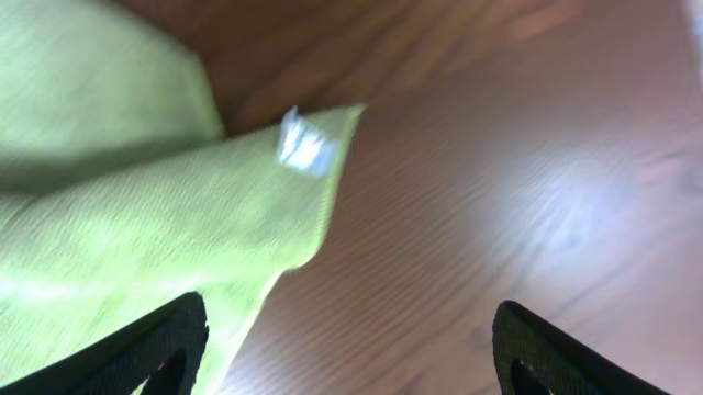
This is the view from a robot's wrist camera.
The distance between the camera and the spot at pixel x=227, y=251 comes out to 182 mm.
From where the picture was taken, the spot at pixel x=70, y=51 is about 172 mm away.
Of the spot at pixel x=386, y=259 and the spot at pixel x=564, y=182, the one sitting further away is the spot at pixel x=564, y=182.
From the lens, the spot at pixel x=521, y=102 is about 289 mm away.
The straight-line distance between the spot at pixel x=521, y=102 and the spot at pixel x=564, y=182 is 82 mm.
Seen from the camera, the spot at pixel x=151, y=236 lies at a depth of 168 mm.
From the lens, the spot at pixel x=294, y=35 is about 216 mm away.
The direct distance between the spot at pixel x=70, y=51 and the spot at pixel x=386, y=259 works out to 208 mm.
